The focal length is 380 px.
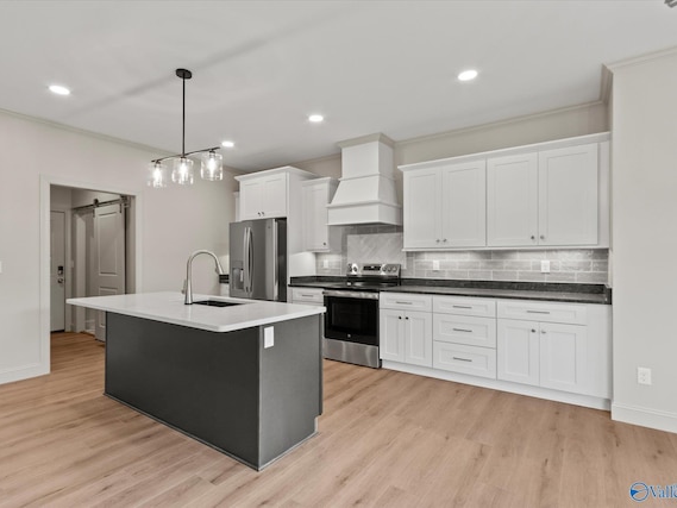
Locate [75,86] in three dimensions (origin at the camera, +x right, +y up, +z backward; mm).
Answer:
(-2194, 1398, -3102)

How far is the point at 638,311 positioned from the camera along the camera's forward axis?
9.34 feet

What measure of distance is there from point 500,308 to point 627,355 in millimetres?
920

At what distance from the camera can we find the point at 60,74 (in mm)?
2890

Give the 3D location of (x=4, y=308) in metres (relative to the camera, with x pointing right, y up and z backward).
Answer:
(-3.25, -0.53, -3.58)

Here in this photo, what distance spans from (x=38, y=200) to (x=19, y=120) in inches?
31.4

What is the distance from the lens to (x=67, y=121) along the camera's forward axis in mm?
3931

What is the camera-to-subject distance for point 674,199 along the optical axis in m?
2.75

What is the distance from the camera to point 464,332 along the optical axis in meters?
3.65

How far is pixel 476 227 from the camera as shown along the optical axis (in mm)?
3941

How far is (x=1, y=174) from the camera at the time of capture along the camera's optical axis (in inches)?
141

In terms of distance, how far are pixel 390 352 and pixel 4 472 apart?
10.3ft

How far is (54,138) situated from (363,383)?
13.5 ft

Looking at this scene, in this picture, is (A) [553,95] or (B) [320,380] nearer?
(B) [320,380]

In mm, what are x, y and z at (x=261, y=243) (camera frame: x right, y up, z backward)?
(-1016, 138, -4978)

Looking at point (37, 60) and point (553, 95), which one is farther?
point (553, 95)

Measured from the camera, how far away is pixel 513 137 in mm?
4112

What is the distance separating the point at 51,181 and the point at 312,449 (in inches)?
152

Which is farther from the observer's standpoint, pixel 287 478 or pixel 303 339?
pixel 303 339

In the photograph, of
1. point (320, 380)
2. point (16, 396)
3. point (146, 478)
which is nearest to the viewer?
point (146, 478)

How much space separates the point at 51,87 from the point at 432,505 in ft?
13.4

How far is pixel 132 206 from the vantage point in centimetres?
481

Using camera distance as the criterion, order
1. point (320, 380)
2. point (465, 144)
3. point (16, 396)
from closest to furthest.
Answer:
point (320, 380) → point (16, 396) → point (465, 144)
